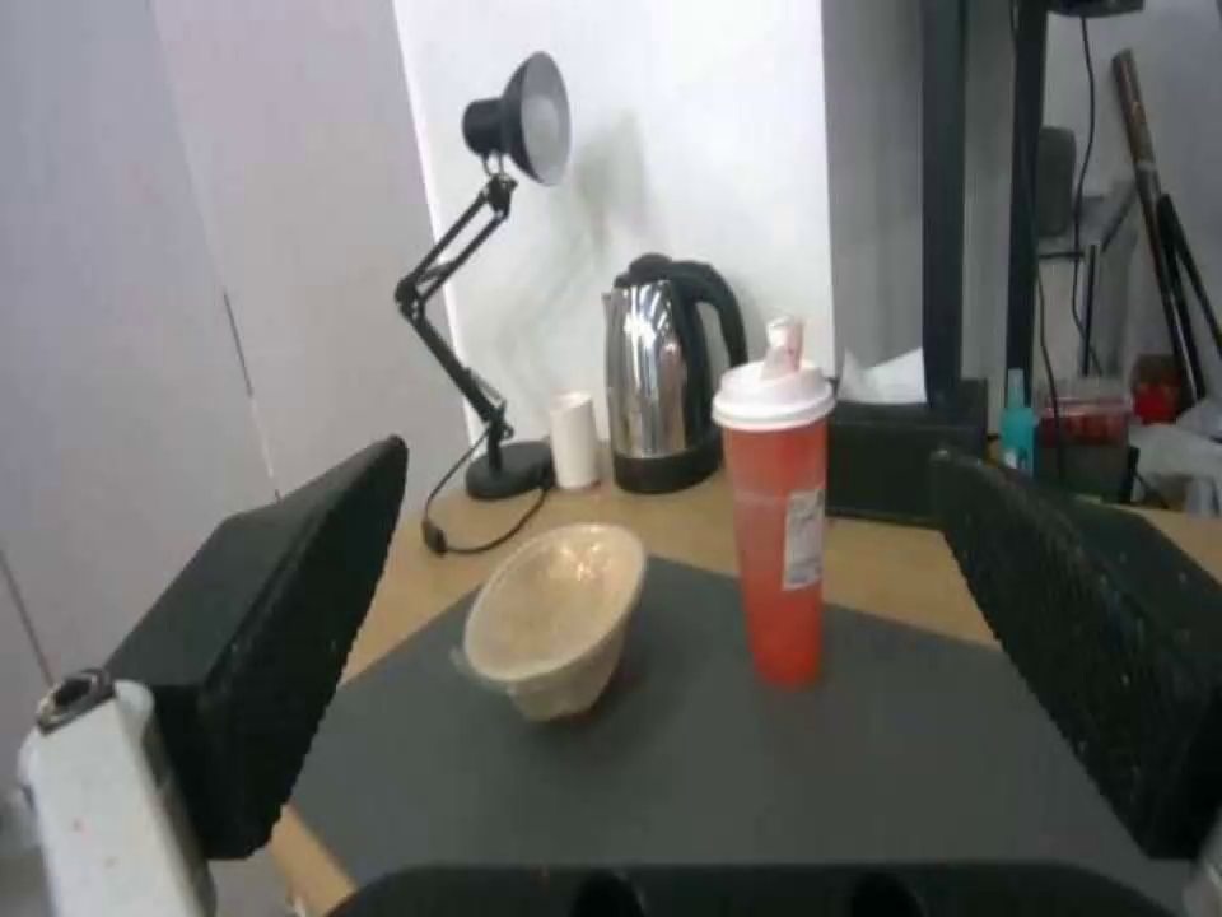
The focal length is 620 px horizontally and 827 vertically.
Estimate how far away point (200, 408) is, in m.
1.13
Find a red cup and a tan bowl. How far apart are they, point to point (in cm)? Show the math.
Red cup: pixel (778, 535), depth ~ 45.9 cm
Tan bowl: pixel (556, 611), depth ~ 59.4 cm
Difference across the image ~ 18.8 cm
Depth difference = 59.4 - 45.9 = 13.5 cm
Distance = sqrt(difference across the image**2 + depth difference**2) = sqrt(18.8**2 + 13.5**2) = 23.1 cm
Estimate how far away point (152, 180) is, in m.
1.05
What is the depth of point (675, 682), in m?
0.53
